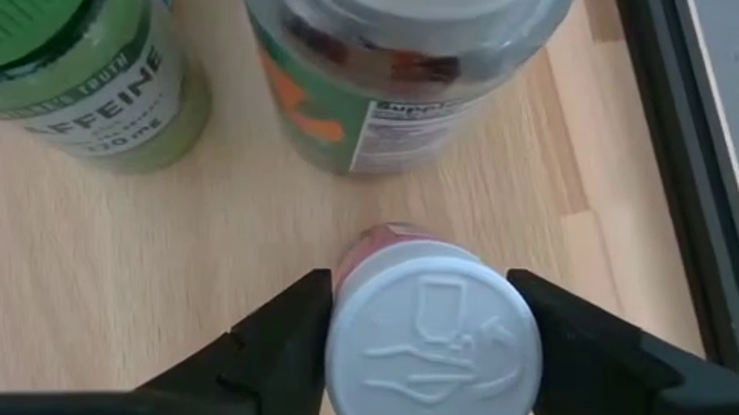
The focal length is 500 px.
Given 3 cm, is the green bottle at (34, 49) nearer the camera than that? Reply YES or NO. NO
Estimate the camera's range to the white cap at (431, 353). About 9.0 cm
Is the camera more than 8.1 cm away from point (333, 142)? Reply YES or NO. YES
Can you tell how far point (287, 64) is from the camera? About 9.4 cm
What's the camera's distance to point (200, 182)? About 17.1 cm
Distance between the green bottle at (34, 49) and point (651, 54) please About 23.2 cm
